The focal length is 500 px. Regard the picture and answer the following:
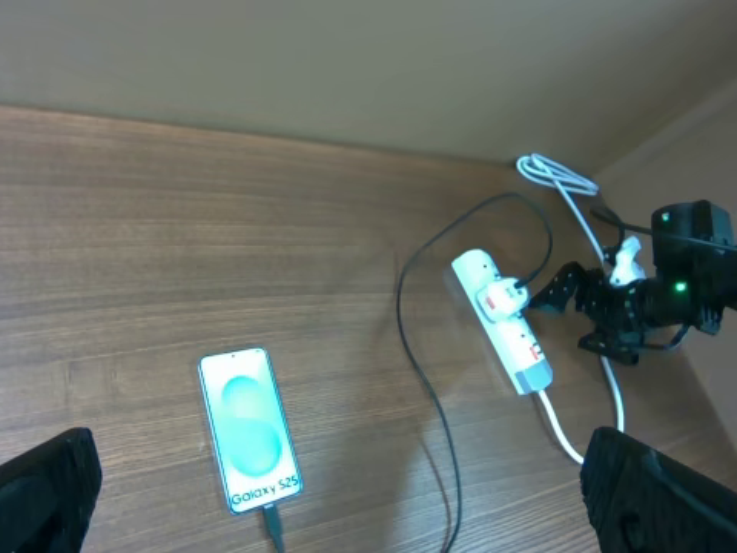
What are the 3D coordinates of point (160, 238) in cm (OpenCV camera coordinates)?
(-22.1, -4.0, 51.7)

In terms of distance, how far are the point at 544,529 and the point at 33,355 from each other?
22.36 inches

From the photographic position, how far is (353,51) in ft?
1.89

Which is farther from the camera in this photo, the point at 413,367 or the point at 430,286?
the point at 430,286

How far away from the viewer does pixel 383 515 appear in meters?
0.50

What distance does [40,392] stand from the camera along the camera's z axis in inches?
15.74

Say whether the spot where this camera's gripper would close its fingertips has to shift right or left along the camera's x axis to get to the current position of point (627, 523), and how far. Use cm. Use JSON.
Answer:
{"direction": "right", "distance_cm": 4.9}

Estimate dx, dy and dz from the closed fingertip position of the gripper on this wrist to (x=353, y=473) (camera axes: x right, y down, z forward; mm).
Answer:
(-10, 166, 407)

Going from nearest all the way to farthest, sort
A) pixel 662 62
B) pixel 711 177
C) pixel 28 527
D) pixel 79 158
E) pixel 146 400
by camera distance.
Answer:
pixel 28 527 → pixel 146 400 → pixel 79 158 → pixel 662 62 → pixel 711 177

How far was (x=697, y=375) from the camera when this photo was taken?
887 mm

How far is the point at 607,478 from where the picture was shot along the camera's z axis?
9.1cm

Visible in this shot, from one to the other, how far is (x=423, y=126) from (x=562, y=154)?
1.119 ft

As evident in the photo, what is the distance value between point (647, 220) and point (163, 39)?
871 millimetres

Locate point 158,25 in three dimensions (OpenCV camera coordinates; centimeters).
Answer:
(-20.5, -24.6, 47.5)

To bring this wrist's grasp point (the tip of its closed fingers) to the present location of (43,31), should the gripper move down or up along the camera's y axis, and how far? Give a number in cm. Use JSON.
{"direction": "up", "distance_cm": 26.3}

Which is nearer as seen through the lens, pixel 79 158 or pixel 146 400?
pixel 146 400

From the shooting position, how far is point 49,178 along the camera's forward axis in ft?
1.60

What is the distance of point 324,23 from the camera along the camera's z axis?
0.53m

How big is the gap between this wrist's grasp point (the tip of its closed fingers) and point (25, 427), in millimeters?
404

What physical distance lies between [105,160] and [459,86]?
460 millimetres

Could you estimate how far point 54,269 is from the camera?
0.45 m

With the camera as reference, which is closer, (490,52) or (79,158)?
(79,158)

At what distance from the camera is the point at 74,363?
0.42m

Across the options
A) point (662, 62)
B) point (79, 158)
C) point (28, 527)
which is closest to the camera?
point (28, 527)

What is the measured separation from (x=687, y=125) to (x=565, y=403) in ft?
1.83

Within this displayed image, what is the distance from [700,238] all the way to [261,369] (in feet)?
1.54

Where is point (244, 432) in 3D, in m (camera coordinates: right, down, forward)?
(-0.116, 0.146, 0.460)
